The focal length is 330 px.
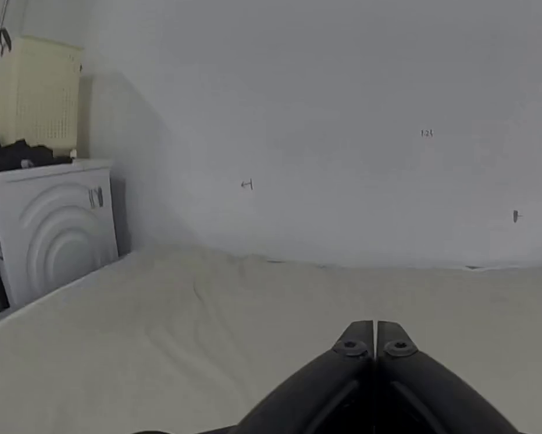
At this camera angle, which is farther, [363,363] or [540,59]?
[540,59]

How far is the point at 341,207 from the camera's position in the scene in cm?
113.0

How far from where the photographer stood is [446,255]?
1.035 m

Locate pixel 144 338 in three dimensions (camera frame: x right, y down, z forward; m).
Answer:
(-0.286, 0.259, 0.679)

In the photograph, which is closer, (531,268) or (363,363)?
(363,363)

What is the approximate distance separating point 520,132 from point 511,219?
0.313 m

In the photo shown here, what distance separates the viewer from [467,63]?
0.880 meters

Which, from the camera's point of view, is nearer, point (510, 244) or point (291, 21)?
point (510, 244)

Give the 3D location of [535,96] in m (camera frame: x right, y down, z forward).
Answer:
(0.876, -0.405, 0.814)

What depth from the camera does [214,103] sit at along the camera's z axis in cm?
122.8

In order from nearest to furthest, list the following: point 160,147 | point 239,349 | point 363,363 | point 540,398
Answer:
point 363,363, point 540,398, point 239,349, point 160,147

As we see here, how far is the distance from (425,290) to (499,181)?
1.564ft

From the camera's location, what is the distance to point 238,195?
4.134 ft

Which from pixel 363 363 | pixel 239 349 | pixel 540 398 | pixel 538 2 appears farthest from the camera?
pixel 538 2

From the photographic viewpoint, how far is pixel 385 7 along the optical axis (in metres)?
0.938

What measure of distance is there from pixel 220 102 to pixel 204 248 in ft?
1.841

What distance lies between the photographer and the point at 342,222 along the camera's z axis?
3.740ft

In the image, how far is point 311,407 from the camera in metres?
0.070

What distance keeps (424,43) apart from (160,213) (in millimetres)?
1230

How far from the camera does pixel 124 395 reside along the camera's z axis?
50.5 cm

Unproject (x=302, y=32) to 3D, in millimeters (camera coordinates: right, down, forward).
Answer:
(77, -650, 1059)

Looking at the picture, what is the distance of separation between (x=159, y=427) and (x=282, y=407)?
49.9cm

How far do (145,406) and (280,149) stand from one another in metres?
0.911
